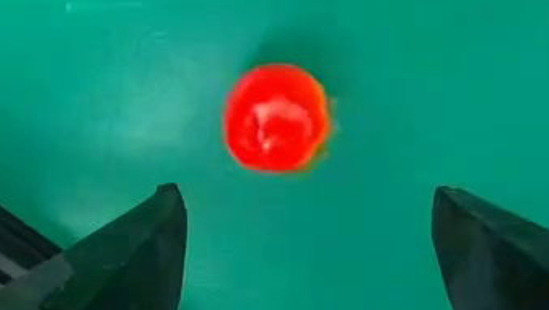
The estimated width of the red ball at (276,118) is 3.0 centimetres.
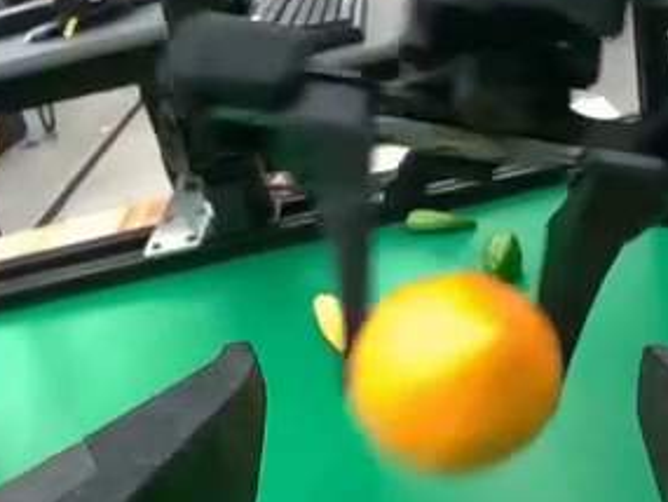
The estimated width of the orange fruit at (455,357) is 5.8 centimetres.
